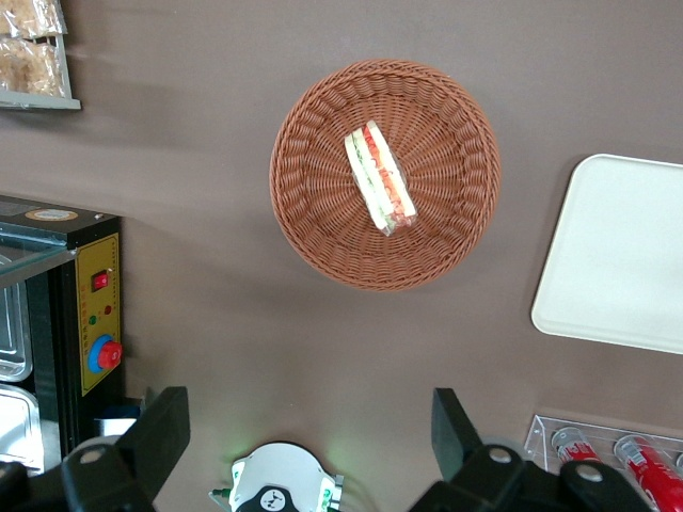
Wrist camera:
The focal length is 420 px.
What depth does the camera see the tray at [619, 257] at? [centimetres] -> Along the camera's viewing axis, the tray at [619, 257] is 58.3 cm out.
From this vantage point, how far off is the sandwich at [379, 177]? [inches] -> The distance from the camera to the sandwich at [379, 177] is 19.1 in.
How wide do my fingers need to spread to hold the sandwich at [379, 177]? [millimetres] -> The breadth of the sandwich at [379, 177] is about 51 mm.
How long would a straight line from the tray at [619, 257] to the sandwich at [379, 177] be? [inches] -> The tray at [619, 257] and the sandwich at [379, 177] are 14.7 in apart.
